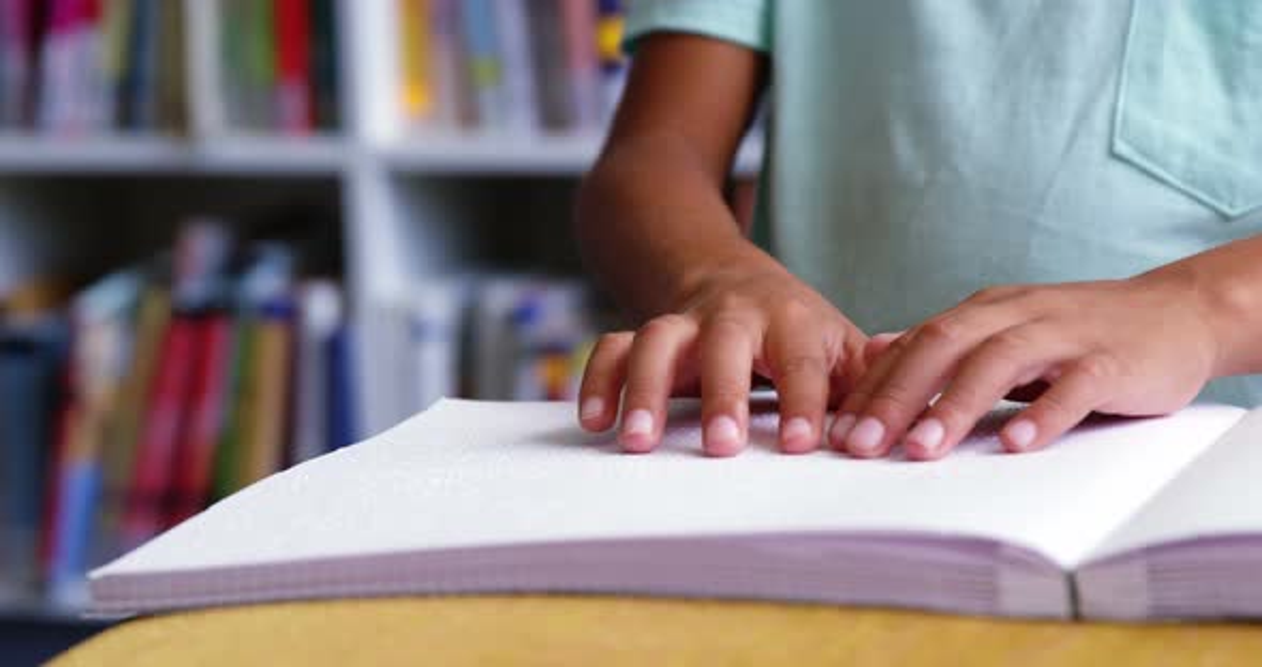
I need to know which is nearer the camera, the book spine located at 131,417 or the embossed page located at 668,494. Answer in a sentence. Measured from the camera, the closer of the book spine located at 131,417 and the embossed page located at 668,494 is the embossed page.
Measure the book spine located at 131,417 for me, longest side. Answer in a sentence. The estimated length of the book spine located at 131,417 is 0.20 m.
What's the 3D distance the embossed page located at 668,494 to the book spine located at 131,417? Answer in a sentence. In the real scene, the embossed page located at 668,494 and the book spine located at 131,417 are separated by 1.09 m, point to point.
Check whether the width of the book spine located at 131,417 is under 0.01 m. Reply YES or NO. NO
